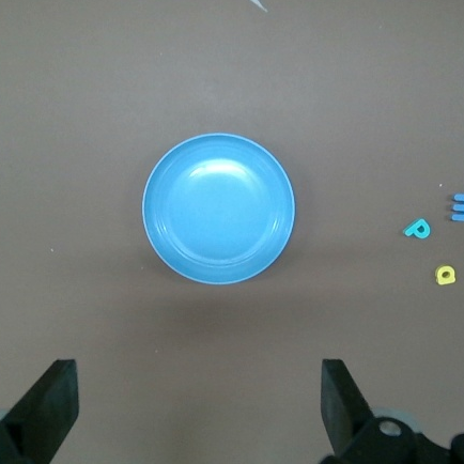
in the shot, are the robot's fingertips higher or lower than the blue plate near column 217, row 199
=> In the shot, the robot's fingertips appear lower than the blue plate near column 217, row 199.
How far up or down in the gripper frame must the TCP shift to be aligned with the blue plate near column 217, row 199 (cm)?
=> It's 4.5 cm up.
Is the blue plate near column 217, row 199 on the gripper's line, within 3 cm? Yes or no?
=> No
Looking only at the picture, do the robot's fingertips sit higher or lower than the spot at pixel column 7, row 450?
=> In the picture, the robot's fingertips appear higher than the spot at pixel column 7, row 450.
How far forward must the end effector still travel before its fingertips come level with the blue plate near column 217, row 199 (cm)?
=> 39.5 cm in the pointing direction.
